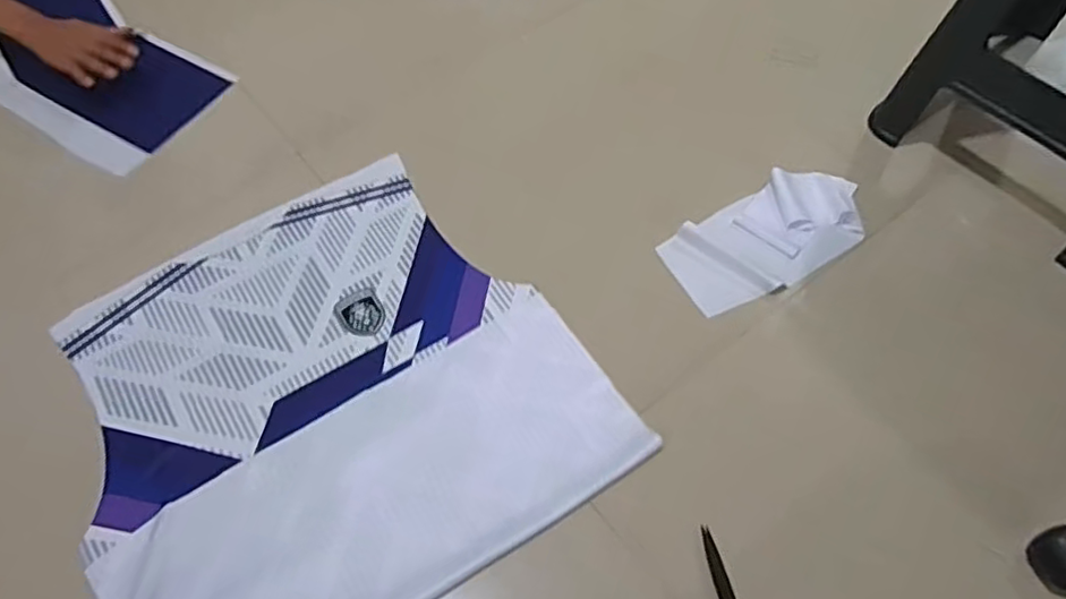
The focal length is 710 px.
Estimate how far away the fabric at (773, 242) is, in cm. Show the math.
Opposite edges: (683, 289), (856, 184)
Actual span ≈ 26.4 cm
Span in the image = √((856 - 683)² + (289 - 184)²) = 202 px
Distance = focal length · actual span / span in the image = 710 · 26.4 / 202 = 92.8 cm
